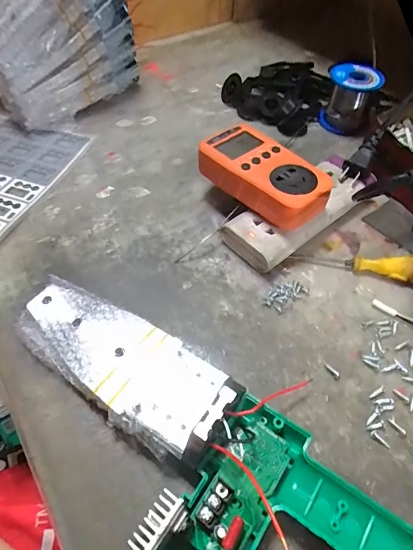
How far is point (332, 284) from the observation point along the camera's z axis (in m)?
0.339

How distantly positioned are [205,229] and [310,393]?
188 millimetres

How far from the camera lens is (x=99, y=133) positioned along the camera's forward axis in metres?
0.467

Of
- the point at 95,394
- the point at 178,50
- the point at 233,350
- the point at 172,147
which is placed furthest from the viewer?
the point at 178,50

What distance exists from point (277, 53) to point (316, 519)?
0.646 metres

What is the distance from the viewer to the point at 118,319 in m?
0.287

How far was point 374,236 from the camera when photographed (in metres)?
0.380

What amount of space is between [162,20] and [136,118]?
23.4cm

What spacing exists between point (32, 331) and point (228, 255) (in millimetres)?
183

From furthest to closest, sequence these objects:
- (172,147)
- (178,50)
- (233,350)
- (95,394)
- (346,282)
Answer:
(178,50) > (172,147) > (346,282) > (233,350) > (95,394)

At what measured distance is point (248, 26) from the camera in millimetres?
657

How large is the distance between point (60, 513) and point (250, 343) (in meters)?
0.174

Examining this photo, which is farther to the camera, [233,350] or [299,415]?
[233,350]

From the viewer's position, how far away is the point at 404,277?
0.337 m

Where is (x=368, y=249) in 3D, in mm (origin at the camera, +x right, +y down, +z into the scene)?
(162, -25, 368)

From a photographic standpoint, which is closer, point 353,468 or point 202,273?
point 353,468

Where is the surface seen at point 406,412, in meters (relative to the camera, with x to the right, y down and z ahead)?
(0.149, 0.102, 0.273)

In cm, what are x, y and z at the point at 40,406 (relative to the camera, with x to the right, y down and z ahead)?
(-12.1, 9.6, 26.8)

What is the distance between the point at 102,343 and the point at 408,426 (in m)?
0.231

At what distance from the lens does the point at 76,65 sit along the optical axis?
455 mm

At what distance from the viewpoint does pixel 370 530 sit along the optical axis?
20.9cm

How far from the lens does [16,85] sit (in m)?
0.425

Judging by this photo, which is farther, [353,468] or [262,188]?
[262,188]
